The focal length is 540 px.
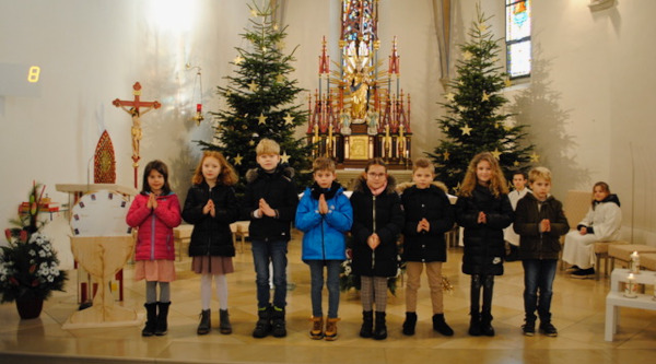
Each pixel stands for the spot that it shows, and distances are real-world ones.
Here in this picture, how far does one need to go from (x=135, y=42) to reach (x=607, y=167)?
7.84 meters

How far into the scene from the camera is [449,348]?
3.93m

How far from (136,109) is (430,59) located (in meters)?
8.18

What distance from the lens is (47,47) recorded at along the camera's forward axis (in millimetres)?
6012

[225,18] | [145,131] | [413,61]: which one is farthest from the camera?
[413,61]

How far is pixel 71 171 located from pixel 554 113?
823cm

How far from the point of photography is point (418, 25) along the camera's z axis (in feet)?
44.5

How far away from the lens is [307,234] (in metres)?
4.12

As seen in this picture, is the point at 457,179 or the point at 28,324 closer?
the point at 28,324

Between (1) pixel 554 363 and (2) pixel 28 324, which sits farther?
(2) pixel 28 324

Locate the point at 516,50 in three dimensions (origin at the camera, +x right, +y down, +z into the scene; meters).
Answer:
(4.03, -2.81, 11.49)

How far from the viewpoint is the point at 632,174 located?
7.99m

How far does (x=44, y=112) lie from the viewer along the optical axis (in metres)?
6.04

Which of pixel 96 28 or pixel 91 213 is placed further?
pixel 96 28

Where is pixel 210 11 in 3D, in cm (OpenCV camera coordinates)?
(-238, -345, 1086)

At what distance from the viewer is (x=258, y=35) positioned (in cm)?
1030

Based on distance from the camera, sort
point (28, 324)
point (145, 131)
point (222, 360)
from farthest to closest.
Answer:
point (145, 131) > point (28, 324) > point (222, 360)

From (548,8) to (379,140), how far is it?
423cm

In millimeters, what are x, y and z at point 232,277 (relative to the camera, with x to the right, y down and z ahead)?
(-1153, 1147, 6477)

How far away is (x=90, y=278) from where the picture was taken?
5035 mm

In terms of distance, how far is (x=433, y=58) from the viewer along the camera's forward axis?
44.2 ft

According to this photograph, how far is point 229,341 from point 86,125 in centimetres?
414

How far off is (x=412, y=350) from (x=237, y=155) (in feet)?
19.8
